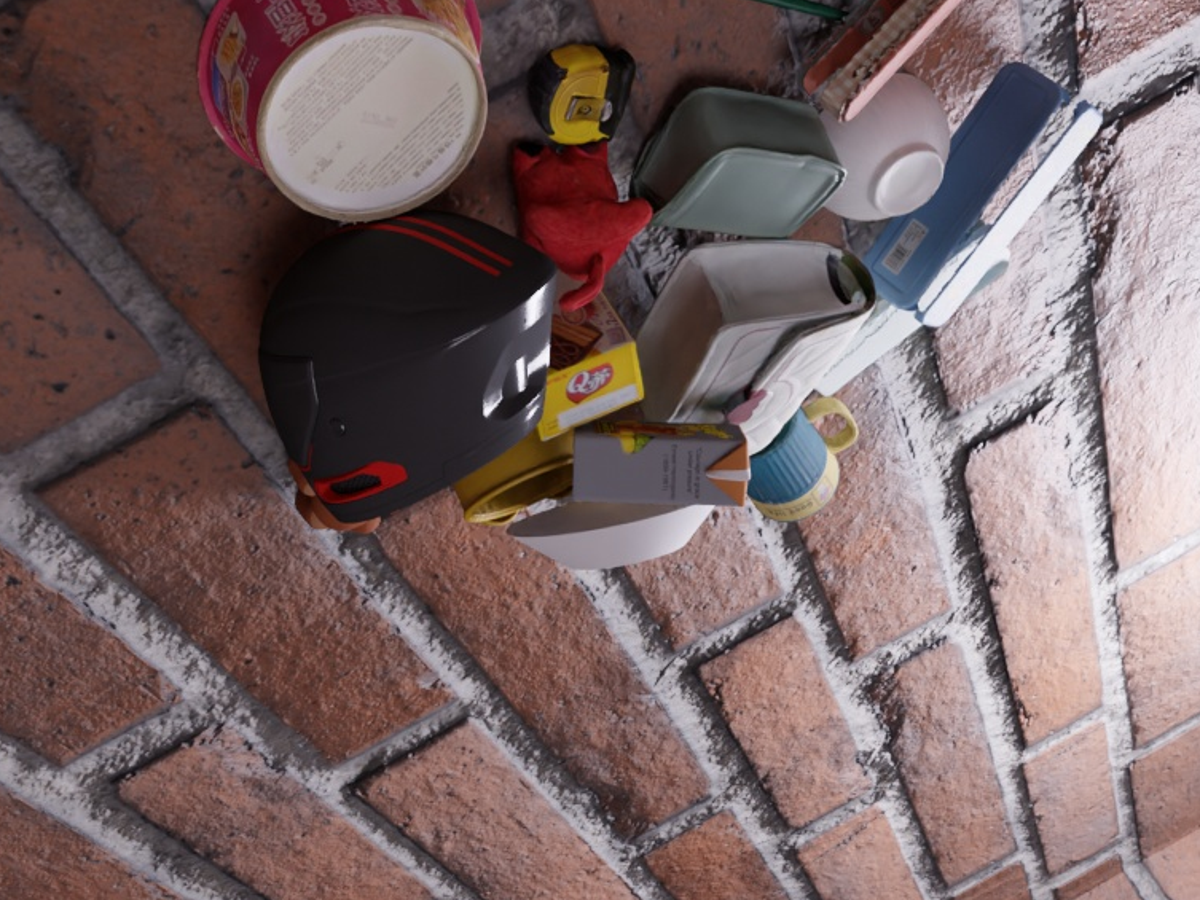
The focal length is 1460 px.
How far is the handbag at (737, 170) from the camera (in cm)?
103.0
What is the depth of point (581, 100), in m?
0.939
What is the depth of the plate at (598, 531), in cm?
112.0
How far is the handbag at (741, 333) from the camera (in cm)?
111.3
